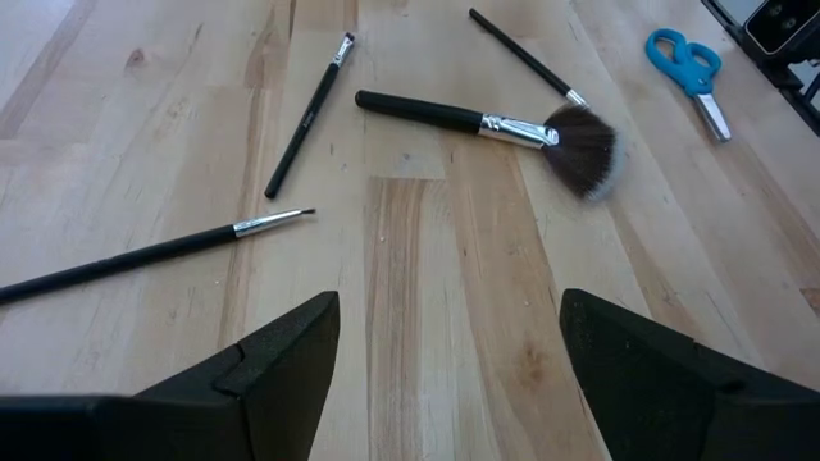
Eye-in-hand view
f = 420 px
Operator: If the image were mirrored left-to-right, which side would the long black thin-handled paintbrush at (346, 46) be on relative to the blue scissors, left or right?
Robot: right
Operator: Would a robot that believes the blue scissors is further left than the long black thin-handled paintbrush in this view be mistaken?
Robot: yes
